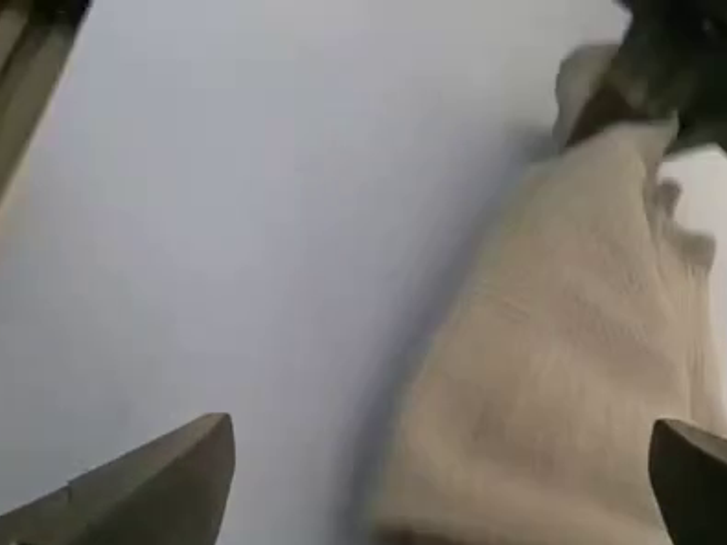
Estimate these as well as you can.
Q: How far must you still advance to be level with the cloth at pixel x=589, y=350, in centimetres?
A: 6.9
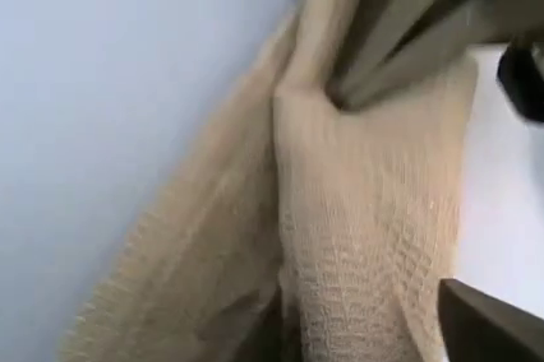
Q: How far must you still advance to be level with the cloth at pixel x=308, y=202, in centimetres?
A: 2.1
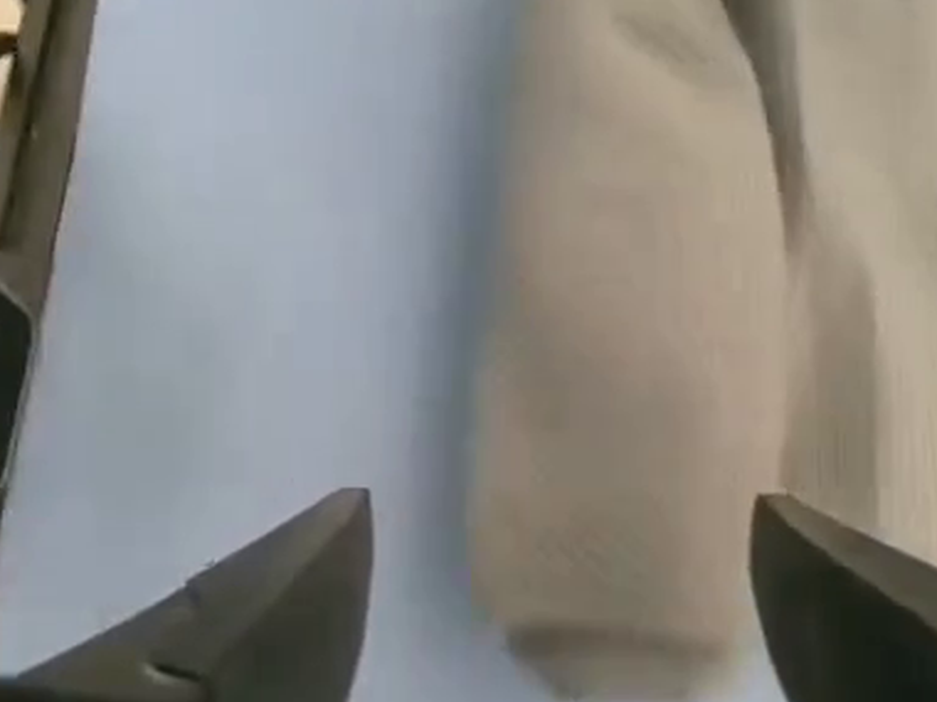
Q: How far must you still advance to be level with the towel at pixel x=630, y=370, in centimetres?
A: 6.2
